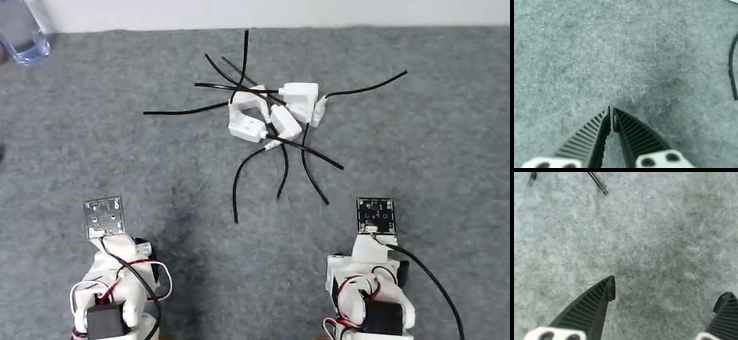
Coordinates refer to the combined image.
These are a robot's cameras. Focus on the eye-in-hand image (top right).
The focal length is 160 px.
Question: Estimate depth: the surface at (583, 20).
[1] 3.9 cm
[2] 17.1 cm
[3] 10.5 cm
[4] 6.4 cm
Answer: 2

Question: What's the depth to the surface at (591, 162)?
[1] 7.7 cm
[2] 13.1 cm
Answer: 1

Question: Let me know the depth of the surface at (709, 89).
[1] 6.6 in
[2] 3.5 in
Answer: 1

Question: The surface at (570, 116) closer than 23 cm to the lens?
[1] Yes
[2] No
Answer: 1

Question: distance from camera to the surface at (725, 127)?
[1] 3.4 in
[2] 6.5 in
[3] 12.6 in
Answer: 2

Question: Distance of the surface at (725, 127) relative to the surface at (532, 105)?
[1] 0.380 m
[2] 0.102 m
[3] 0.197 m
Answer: 3

